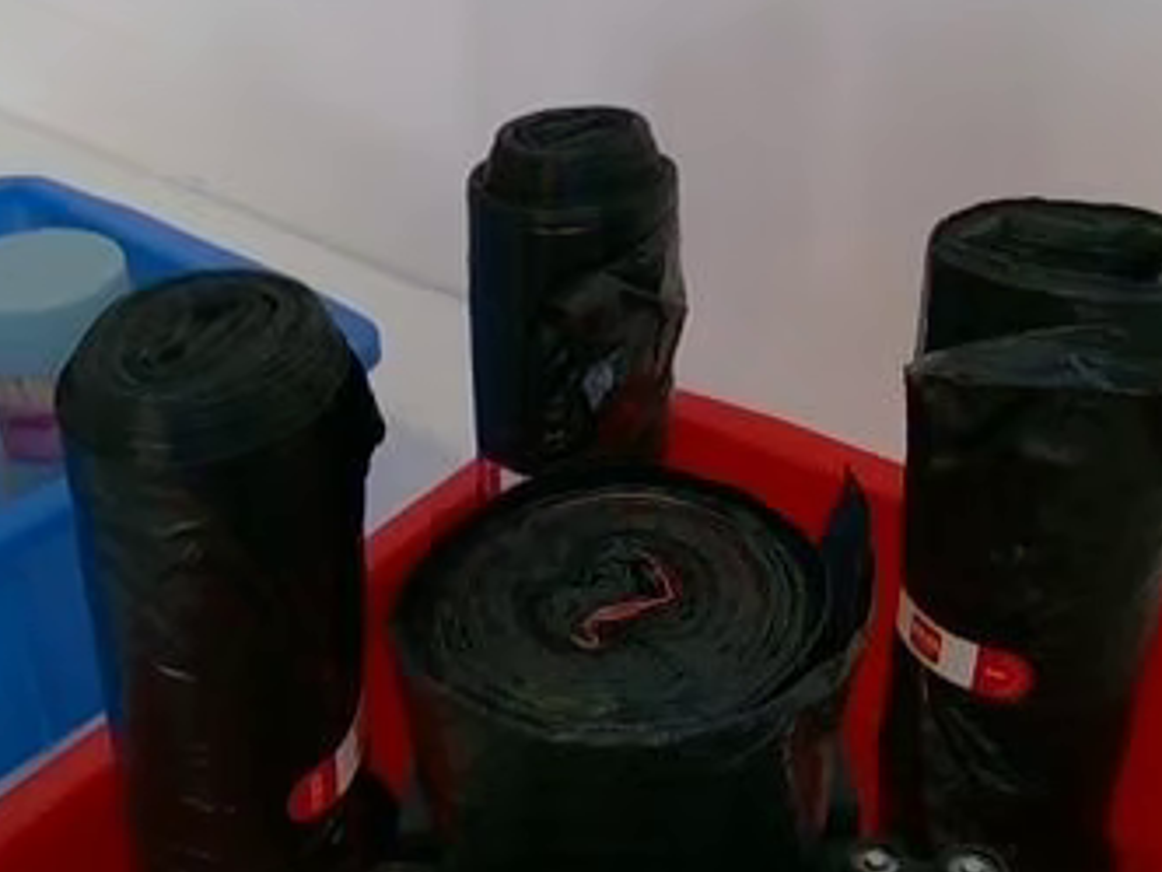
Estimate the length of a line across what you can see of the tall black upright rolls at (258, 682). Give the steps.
Actual size ~ 3.7 cm
Opposite edges: (108, 707), (357, 667)
Apparent size = sqrt((357 - 108)**2 + (707 - 667)**2) = 252 px
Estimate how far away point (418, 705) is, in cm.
13.4
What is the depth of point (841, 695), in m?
0.132
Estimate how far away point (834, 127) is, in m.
0.412
